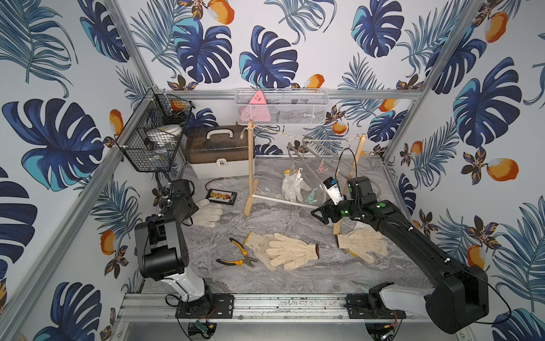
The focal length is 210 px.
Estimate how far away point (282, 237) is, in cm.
92.1
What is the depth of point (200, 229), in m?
0.95
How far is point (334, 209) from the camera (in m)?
0.72
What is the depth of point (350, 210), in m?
0.68
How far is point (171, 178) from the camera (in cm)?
115.9
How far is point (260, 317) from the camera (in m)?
0.75
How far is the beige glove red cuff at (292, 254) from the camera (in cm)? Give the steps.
Edge pixels: (288, 270), (296, 239)
Physical size ≈ 12.8 cm
Size in pixels = sqrt((296 - 288)^2 + (270 - 239)^2) = 32 px
Depth = focal length * physical size / size in pixels = 210 * 12.8 / 32 = 84.0 cm
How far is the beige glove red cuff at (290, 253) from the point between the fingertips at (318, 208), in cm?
22.8
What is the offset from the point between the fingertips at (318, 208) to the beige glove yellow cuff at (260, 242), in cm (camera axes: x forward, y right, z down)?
9.1, -23.0, 15.9
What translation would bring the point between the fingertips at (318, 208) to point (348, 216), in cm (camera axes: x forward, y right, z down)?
-11.8, 7.5, 1.0
